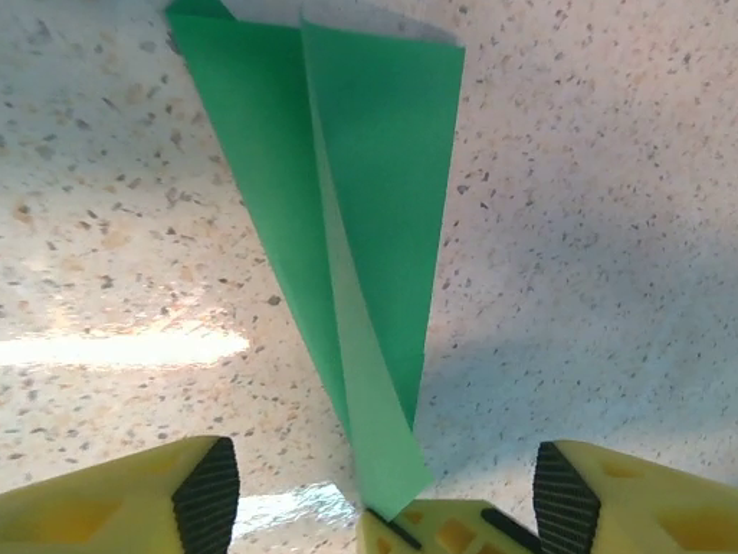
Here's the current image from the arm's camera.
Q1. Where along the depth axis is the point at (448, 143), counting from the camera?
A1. The point at (448, 143) appears at a camera distance of 0.174m.

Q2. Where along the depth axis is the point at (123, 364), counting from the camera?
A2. The point at (123, 364) appears at a camera distance of 0.154m.

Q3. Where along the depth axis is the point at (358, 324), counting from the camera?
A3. The point at (358, 324) appears at a camera distance of 0.179m.

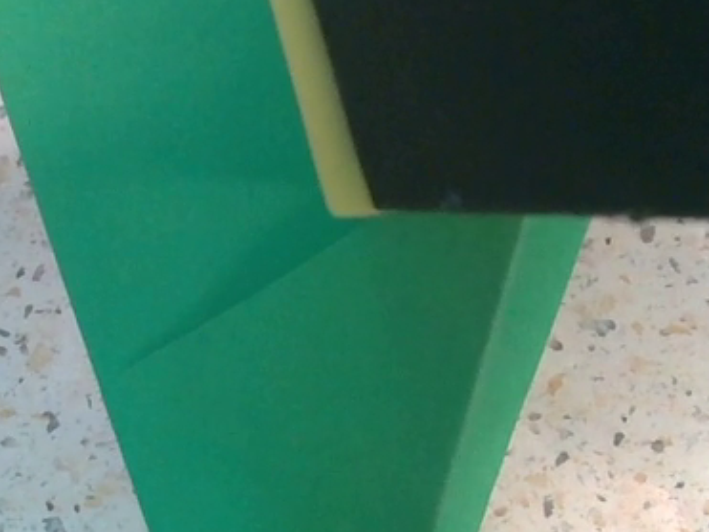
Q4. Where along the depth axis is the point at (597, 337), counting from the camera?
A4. The point at (597, 337) appears at a camera distance of 0.130m.

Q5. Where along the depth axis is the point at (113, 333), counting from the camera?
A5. The point at (113, 333) appears at a camera distance of 0.124m.

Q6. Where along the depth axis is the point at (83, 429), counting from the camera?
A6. The point at (83, 429) appears at a camera distance of 0.123m.

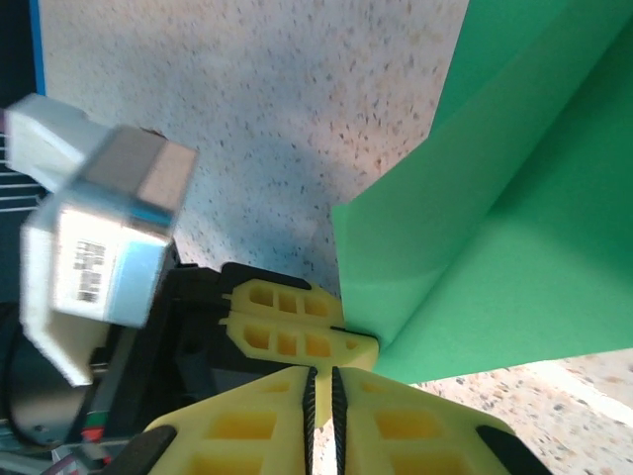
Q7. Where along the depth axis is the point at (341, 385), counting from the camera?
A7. The point at (341, 385) appears at a camera distance of 0.078m.

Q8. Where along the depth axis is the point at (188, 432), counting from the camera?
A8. The point at (188, 432) appears at a camera distance of 0.060m.

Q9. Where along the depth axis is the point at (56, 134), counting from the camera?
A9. The point at (56, 134) appears at a camera distance of 0.104m.

